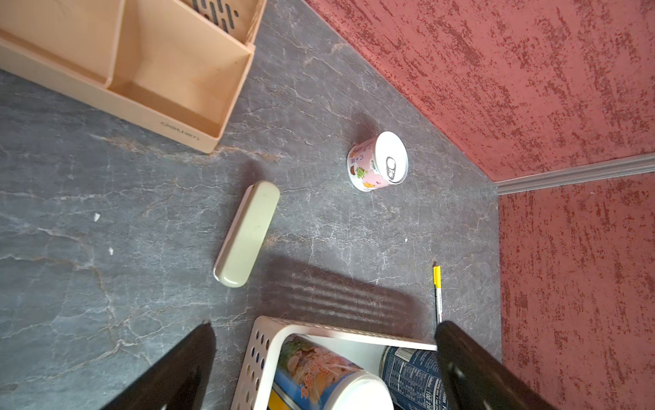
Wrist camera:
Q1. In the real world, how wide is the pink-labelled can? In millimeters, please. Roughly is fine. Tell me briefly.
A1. roughly 94 mm

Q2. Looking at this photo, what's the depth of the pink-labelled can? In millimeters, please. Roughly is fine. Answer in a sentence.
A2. It's roughly 325 mm from the lens.

